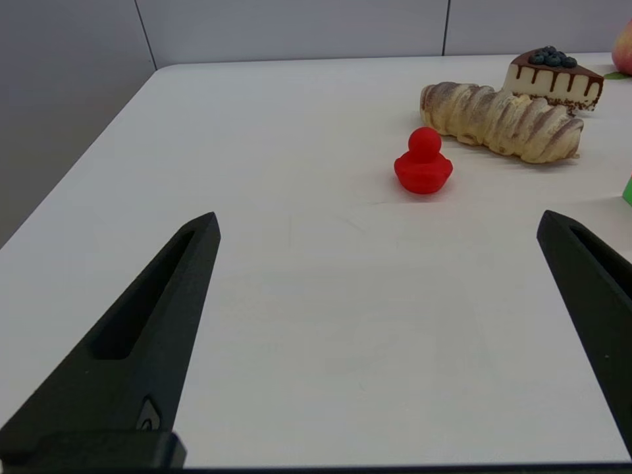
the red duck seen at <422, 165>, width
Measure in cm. 3.8 centimeters
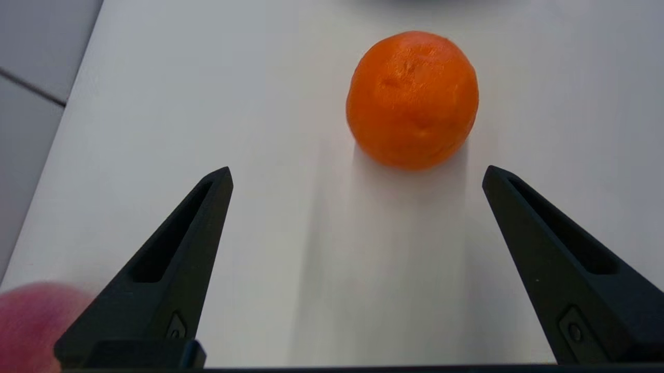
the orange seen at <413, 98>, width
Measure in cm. 6.7 centimeters
